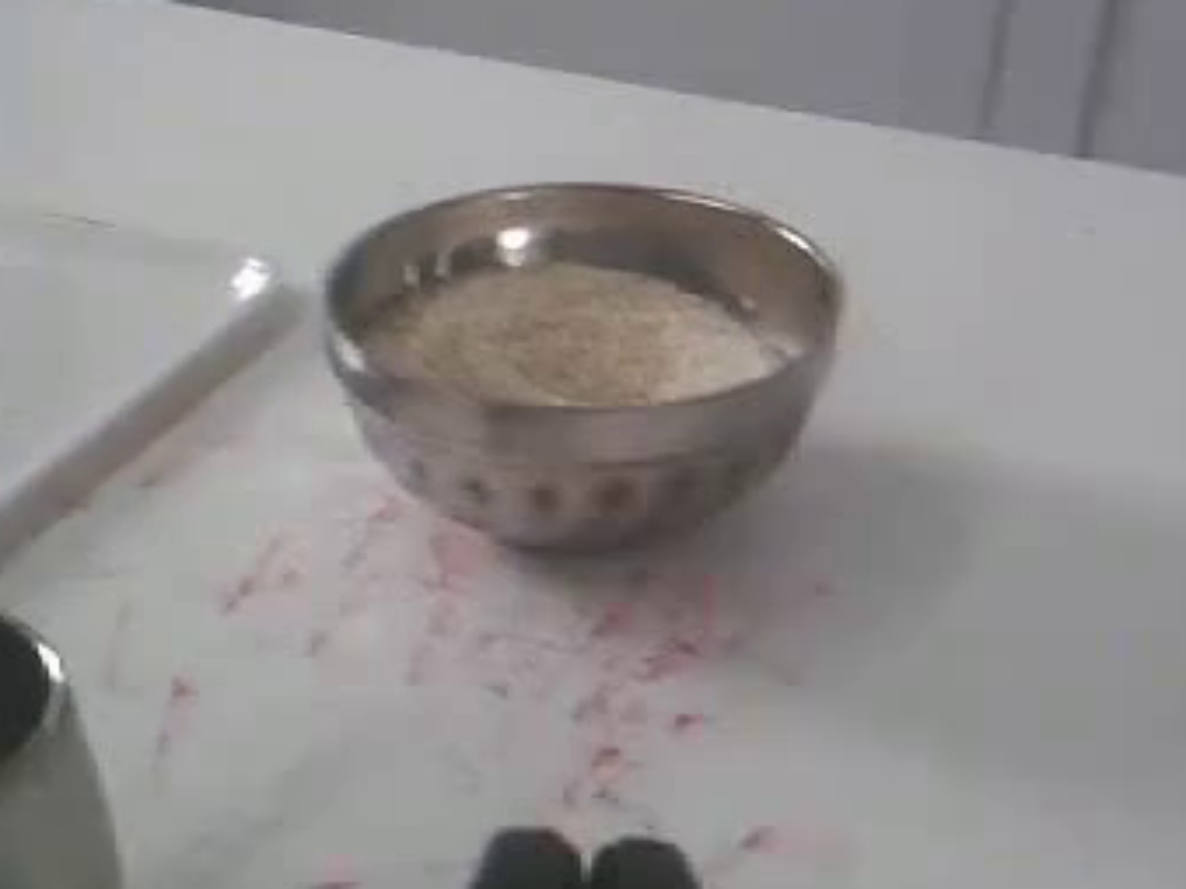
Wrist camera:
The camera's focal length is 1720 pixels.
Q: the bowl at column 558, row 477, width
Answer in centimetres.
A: 12.8 centimetres
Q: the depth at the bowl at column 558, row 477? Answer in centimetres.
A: 42.7 centimetres
